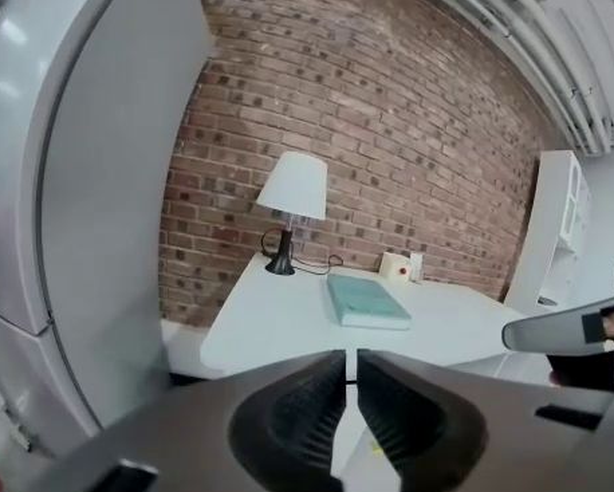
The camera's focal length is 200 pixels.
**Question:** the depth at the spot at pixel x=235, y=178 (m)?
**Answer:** around 0.72 m

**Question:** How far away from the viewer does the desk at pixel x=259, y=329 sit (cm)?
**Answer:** around 32 cm

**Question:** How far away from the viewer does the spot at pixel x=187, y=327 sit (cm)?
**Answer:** around 80 cm

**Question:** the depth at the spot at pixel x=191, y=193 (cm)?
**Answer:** around 71 cm

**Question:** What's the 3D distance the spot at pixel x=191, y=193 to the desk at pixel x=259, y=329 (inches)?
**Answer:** around 24 in

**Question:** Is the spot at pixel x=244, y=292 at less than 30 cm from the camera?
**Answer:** no

